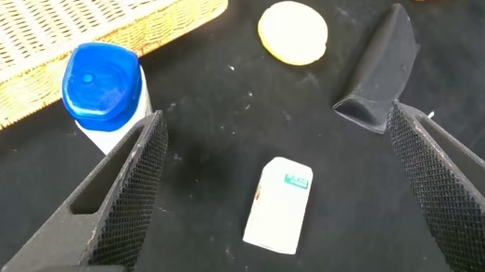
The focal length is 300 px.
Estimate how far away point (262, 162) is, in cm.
31.6
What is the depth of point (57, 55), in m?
0.242
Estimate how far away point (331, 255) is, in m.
0.297
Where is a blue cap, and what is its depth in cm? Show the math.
Location: (101, 92)
Edge pixels: (91, 128), (112, 44)
Size in the image = √((112 − 91)² + (128 − 44)²) = 87 px
Physical size ≈ 4.4 cm
Depth = focal length × physical size ÷ size in the image = 300 × 4.4 ÷ 87 = 15.2 cm
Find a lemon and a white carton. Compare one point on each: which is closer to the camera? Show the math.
Lemon: pixel (292, 25), depth ≈ 32.9 cm
White carton: pixel (275, 216), depth ≈ 26.0 cm
Depths: 26.0 < 32.9
Closer: white carton
